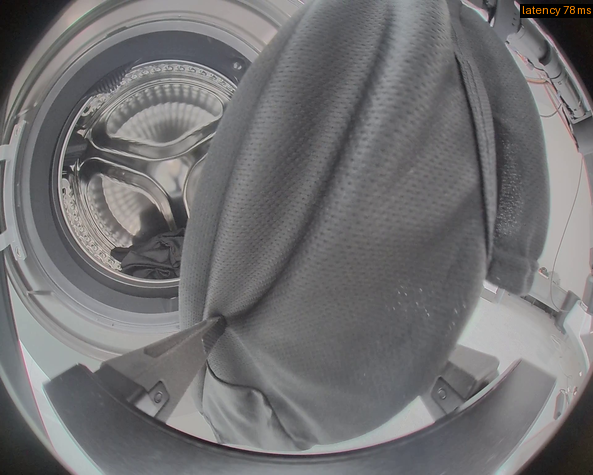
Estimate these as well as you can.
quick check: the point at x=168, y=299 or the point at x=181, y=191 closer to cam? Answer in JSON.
{"answer": "point at x=168, y=299"}

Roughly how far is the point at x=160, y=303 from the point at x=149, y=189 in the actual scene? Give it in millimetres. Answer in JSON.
{"answer_mm": 285}

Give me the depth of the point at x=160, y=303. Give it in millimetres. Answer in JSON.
{"answer_mm": 151}

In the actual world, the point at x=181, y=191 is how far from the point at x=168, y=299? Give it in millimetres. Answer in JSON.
{"answer_mm": 266}

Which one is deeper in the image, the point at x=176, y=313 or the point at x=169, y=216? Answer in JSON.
{"answer": "point at x=169, y=216"}

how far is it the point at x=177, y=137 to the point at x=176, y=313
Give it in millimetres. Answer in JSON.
{"answer_mm": 368}

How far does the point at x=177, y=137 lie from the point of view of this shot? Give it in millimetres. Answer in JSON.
{"answer_mm": 280}

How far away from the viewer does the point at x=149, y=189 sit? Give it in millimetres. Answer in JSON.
{"answer_mm": 280}

